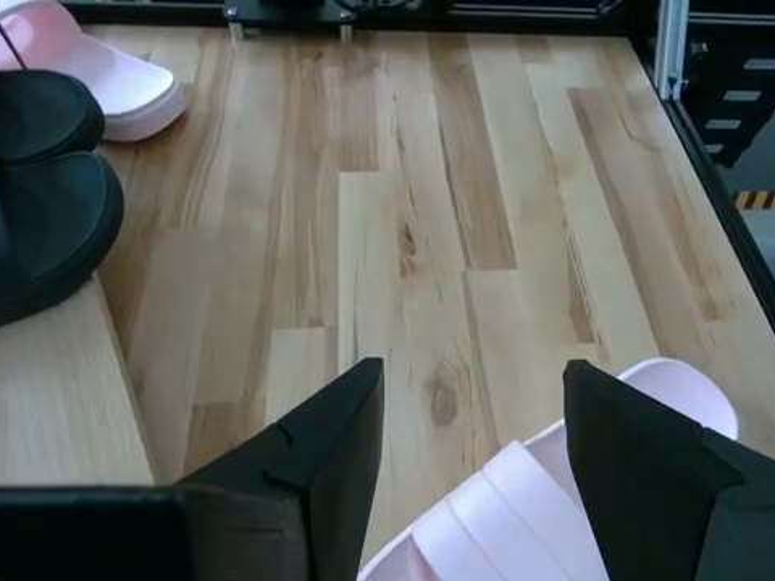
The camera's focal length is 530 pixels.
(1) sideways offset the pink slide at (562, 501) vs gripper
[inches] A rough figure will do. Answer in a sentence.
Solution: To line the gripper up with the pink slide at (562, 501), it needs to move 2 in right.
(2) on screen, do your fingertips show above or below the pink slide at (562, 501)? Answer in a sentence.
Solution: The fingertips appear above the pink slide at (562, 501) in the shot.
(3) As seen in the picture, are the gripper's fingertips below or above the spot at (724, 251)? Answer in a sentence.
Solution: The gripper's fingertips appear below the spot at (724, 251) in the picture.
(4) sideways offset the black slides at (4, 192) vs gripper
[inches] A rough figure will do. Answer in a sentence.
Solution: To line the gripper up with the black slides at (4, 192), it needs to move 10 in left.
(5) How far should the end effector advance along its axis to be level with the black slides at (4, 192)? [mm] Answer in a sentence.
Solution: The along-axis distance from the fingertips to the black slides at (4, 192) works out to 187 mm.
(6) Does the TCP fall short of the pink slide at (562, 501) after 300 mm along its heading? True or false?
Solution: false
